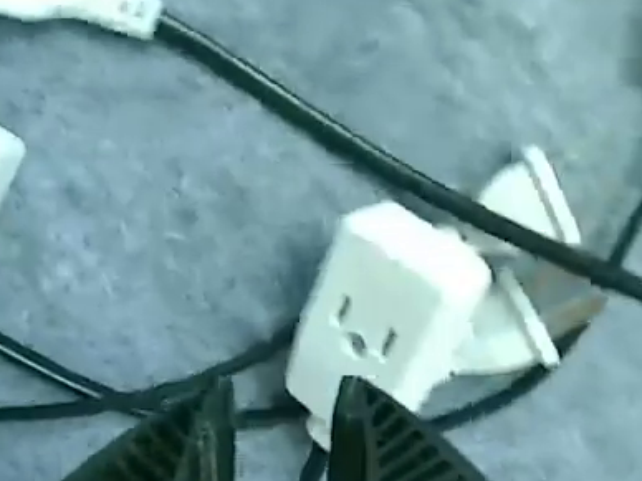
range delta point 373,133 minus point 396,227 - 25 mm
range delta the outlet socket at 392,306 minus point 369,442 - 42 mm
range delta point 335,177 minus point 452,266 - 31 mm
